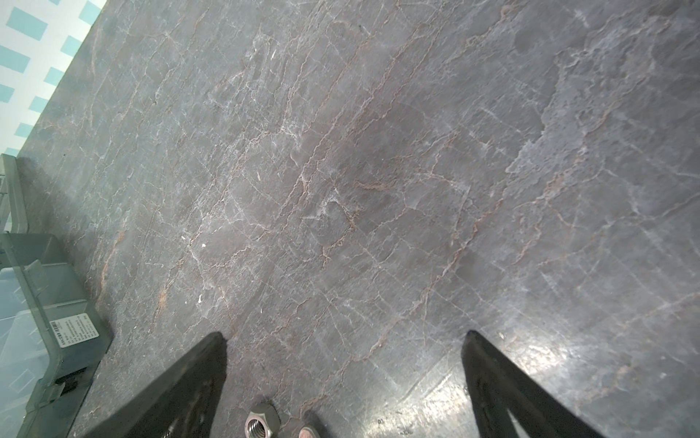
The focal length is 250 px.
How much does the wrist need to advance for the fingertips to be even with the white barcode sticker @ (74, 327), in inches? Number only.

4.8

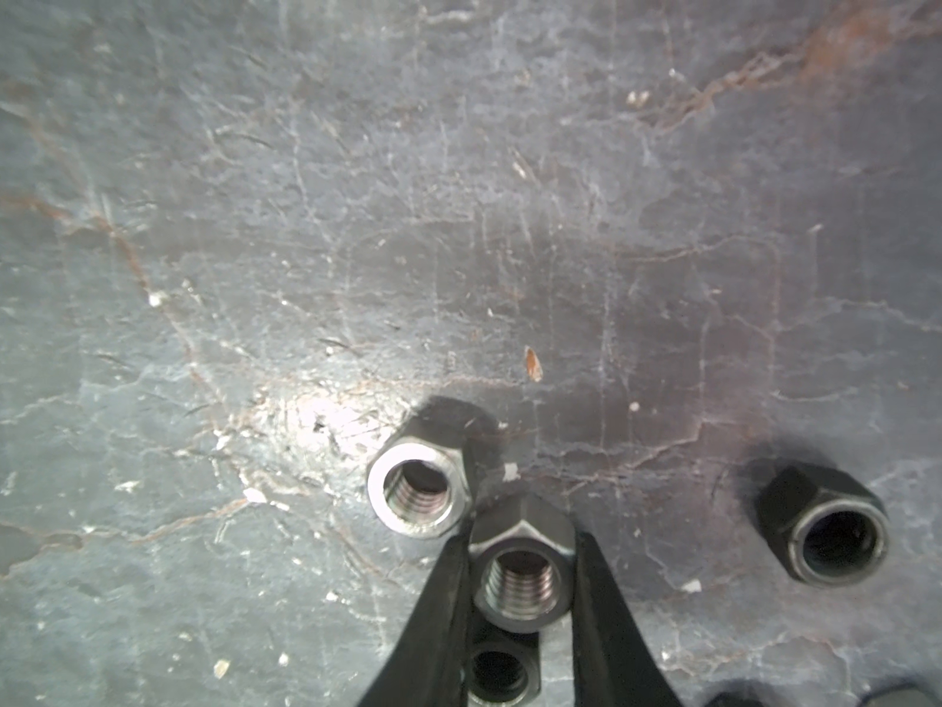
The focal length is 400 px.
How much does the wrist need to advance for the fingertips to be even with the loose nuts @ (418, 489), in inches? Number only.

0.3

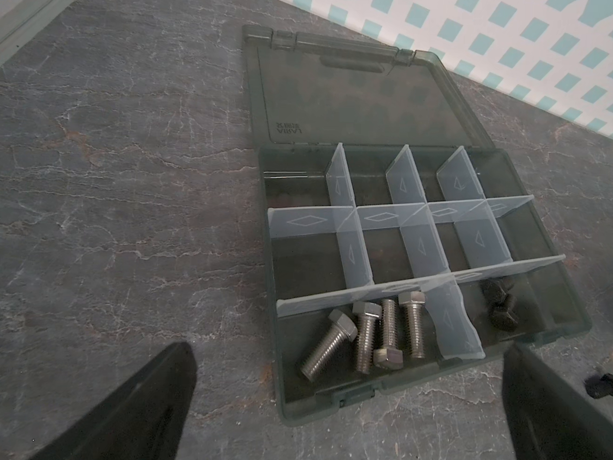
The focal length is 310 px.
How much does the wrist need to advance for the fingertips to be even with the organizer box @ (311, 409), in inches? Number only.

2.3

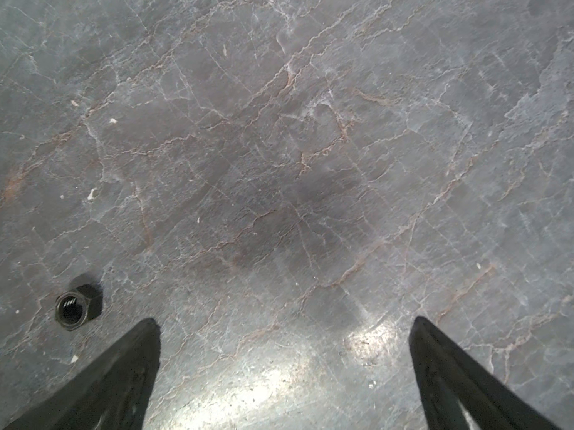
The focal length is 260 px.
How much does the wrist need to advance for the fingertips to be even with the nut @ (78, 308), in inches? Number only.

2.0

